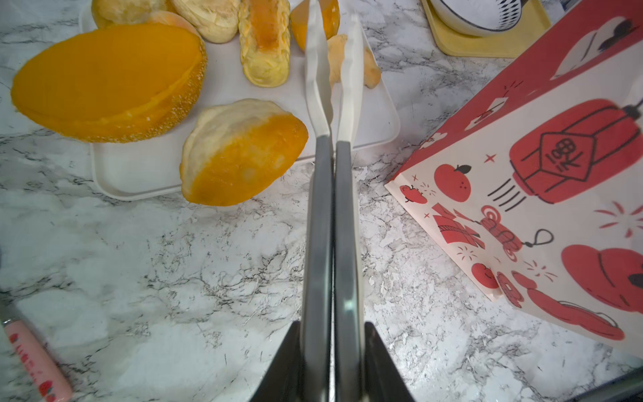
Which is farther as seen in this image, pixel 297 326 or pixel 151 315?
pixel 151 315

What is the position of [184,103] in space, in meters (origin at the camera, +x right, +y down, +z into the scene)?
(-0.149, -0.098, 0.231)

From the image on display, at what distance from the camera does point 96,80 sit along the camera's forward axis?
0.687ft

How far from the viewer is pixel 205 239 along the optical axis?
25.3cm

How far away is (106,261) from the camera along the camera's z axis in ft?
0.754

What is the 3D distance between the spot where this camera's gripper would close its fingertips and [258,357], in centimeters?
18.6

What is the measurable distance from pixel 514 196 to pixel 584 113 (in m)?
0.068

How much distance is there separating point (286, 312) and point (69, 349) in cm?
19.8

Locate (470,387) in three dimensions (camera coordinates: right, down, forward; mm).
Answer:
(170, 205, 270)

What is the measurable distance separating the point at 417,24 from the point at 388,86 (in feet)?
0.512

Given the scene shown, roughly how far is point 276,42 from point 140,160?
210mm

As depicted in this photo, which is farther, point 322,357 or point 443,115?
point 443,115

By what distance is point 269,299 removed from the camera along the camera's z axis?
0.250 m

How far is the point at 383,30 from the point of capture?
0.394 meters

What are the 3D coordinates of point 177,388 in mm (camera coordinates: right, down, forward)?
(-146, 165, 215)

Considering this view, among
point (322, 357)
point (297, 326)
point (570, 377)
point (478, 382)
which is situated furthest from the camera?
point (570, 377)

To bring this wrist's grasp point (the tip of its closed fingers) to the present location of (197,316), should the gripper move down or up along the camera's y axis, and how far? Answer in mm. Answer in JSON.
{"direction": "down", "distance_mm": 58}

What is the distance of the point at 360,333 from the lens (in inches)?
2.66

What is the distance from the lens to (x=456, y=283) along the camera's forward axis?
300mm

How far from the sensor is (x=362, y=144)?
0.324 meters

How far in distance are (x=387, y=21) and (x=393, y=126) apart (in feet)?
0.675

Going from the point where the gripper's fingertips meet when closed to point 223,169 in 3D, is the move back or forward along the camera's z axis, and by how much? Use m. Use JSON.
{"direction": "forward", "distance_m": 0.116}

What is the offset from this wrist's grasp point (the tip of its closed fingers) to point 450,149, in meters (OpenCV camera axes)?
(0.104, -0.095, 0.097)

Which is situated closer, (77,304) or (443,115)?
(77,304)

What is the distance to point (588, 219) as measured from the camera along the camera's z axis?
14.0 cm

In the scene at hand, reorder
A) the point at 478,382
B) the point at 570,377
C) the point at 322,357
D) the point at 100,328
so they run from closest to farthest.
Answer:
1. the point at 322,357
2. the point at 100,328
3. the point at 478,382
4. the point at 570,377

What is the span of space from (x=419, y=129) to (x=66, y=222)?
45.1 cm
